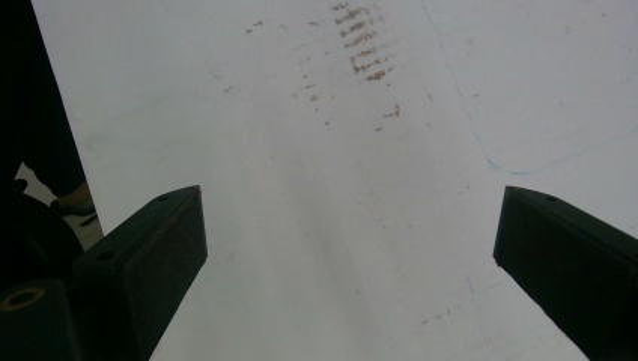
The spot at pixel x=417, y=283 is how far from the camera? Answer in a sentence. From where the picture was taken, the spot at pixel x=417, y=283 is about 25.5 centimetres away.
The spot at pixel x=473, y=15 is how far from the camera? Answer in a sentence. The scene depth at the spot at pixel x=473, y=15 is 27.8 centimetres.
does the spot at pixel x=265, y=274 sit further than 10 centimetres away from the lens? Yes
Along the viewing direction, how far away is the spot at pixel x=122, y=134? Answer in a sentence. In this image, the depth of the spot at pixel x=122, y=134 is roughly 25.2 centimetres.
